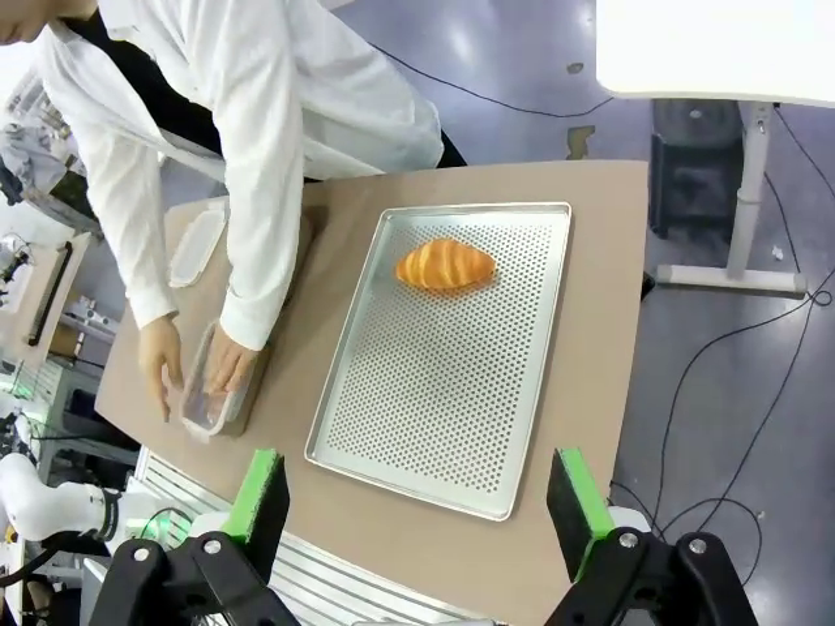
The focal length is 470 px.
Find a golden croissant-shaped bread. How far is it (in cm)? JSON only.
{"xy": [445, 265], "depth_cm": 60.8}
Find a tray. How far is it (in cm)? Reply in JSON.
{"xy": [445, 391], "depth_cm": 58.6}
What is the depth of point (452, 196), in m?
0.71
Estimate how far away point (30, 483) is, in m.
0.67
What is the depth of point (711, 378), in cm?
117.8
